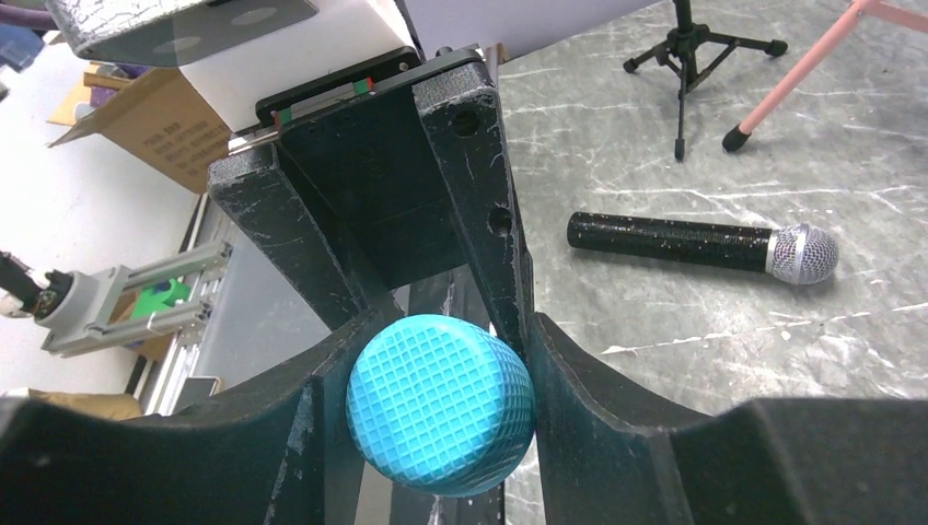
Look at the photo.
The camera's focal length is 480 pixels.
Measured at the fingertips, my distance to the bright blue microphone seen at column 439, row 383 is 4.8 centimetres.
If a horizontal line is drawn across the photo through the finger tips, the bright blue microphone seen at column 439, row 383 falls below it.
